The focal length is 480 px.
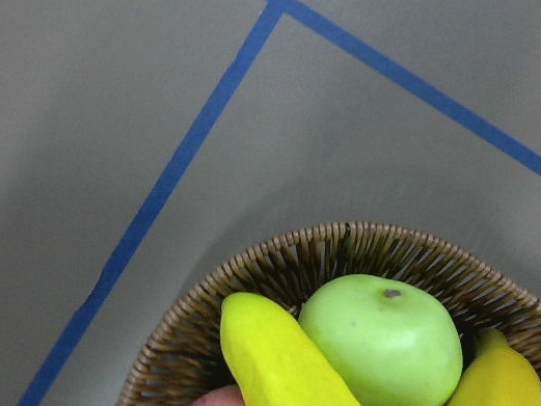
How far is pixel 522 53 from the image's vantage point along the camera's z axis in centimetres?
27.7

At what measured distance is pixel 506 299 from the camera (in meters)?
0.23

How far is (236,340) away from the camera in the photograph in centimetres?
19.6

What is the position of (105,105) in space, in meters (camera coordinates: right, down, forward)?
(-0.088, -0.052, 0.259)

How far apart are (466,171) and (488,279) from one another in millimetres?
70

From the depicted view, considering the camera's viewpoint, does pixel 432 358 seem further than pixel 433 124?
No

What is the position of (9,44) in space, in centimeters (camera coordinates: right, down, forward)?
(-13.7, -8.4, 25.6)

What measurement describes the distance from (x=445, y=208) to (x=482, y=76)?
0.08m

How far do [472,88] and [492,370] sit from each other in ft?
0.51

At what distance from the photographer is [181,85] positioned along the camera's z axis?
0.860 ft

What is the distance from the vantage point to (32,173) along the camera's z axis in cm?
25.6

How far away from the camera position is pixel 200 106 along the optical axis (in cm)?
26.3

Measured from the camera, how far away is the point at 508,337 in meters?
0.25

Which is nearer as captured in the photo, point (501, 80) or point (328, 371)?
point (328, 371)

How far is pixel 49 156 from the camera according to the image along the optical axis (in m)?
0.26

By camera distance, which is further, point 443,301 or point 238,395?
point 443,301

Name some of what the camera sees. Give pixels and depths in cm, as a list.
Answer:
- basket (289, 248): 23.2 cm

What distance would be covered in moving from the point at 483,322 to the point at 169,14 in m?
0.24
